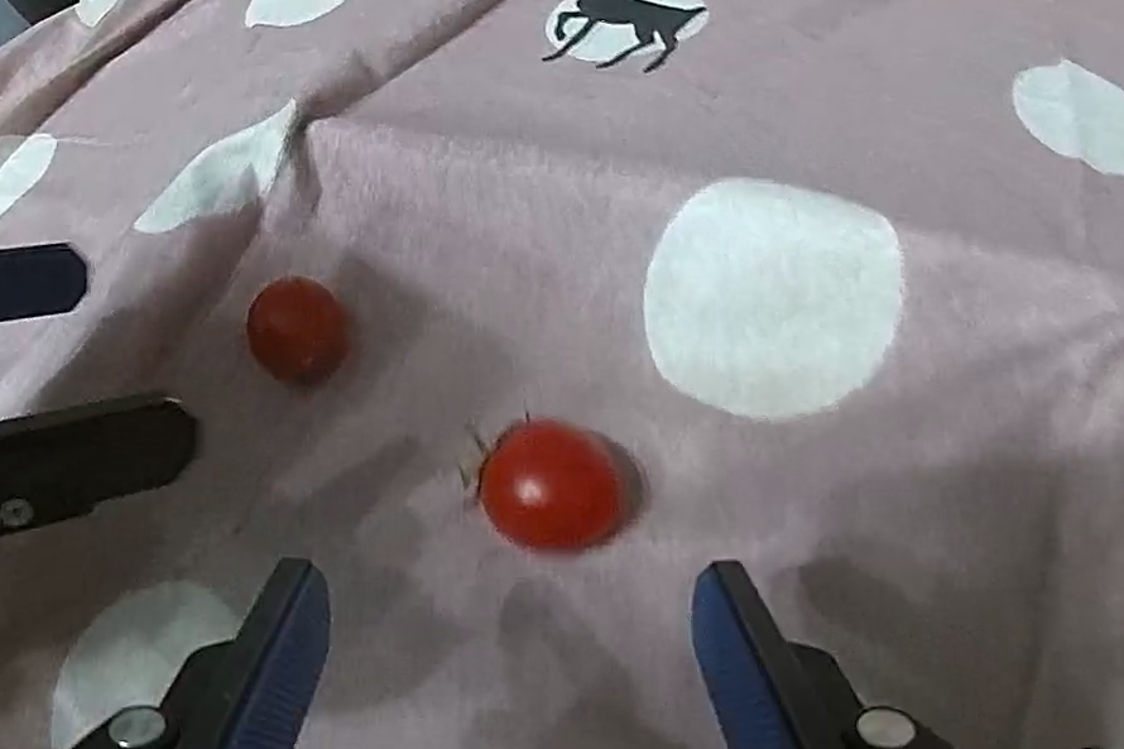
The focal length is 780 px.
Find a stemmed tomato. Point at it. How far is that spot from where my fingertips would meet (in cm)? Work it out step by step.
Where the fingertips would meet: at (526, 594), depth: about 12.9 cm
Stemmed tomato: at (555, 485), depth: about 16.4 cm
Ahead = object depth - fingertip depth = 16.4 - 12.9 = 3.5 cm
Right of the fingertips: about 0.6 cm
Down from the fingertips: about -1.4 cm
Straight-line distance = sqrt(ahead^2 + right^2 + down^2) = sqrt(3.5^2 + 0.6^2 + (-1.4)^2) = 3.8 cm
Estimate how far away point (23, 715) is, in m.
0.168
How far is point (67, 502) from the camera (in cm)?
11.0
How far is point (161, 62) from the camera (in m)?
0.359
